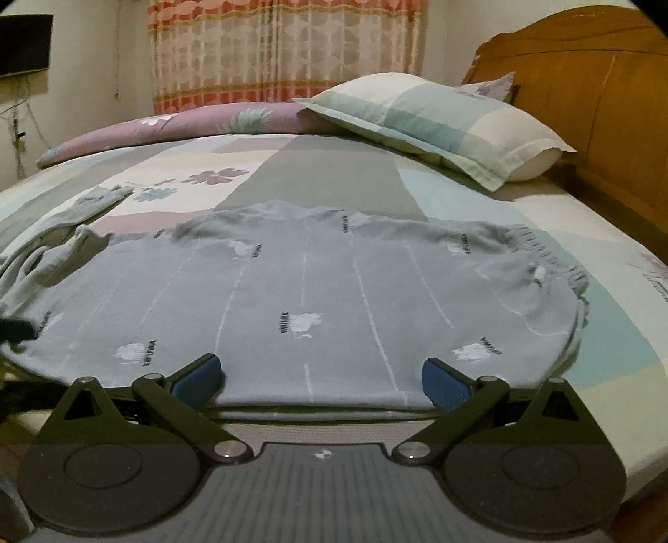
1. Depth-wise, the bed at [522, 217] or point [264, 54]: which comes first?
Should be the bed at [522, 217].
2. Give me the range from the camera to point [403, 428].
12.5 cm or so.
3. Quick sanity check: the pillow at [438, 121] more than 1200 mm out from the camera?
No.
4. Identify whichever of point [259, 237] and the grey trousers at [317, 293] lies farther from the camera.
Point [259, 237], it's more distant.
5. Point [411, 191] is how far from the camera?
Roughly 40.4 cm.
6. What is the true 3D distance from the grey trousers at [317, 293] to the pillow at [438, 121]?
It comes to 51.4 cm.
